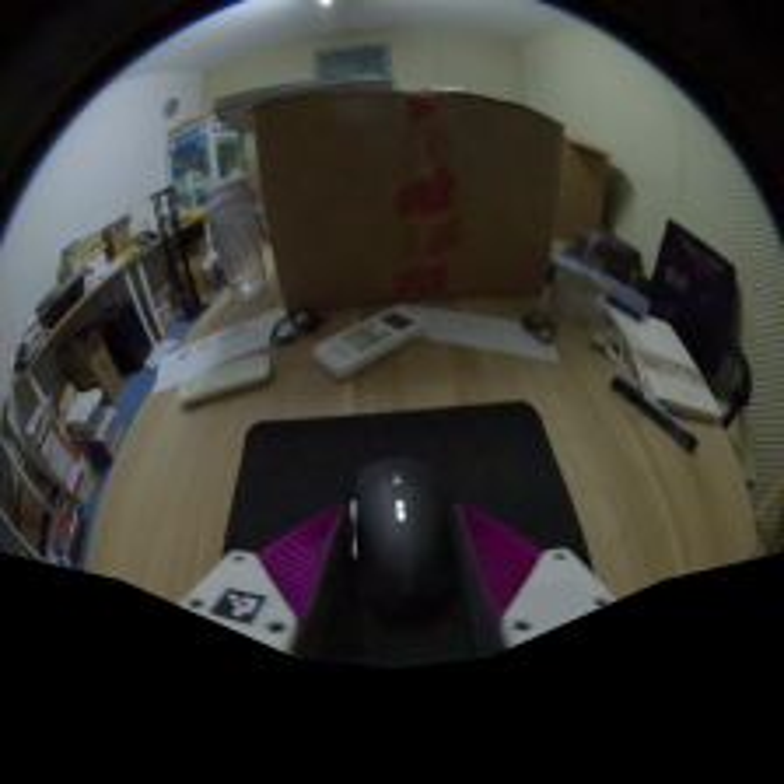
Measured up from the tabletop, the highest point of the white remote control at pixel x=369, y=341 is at 2.1 centimeters.
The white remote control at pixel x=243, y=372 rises 1.7 centimeters from the tabletop.
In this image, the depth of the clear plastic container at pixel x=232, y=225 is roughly 37.7 centimeters.
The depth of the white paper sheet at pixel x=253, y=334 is 38.5 centimeters.
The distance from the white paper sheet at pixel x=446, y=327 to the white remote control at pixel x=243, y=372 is 24.8 centimeters.
